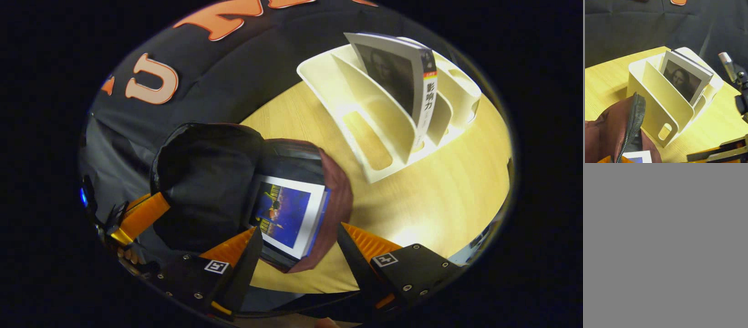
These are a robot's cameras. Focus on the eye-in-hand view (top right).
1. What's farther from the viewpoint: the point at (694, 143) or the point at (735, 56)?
The point at (735, 56).
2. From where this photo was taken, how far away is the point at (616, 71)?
708 mm.
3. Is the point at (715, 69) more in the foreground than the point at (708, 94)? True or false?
False.
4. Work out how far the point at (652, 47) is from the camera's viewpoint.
938 mm.
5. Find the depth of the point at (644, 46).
870 mm.
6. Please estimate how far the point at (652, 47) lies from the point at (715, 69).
741 mm.
